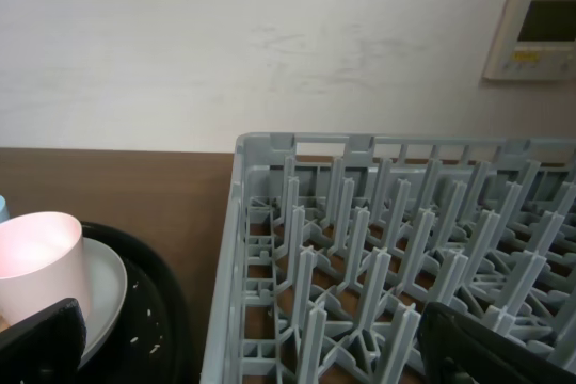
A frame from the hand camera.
Operator: Should a person facing the camera turn left to look at the pink cup?
Robot: no
Operator: Would you agree or disagree that, from the camera's view, the pink cup is not on the gripper's right?
Robot: agree
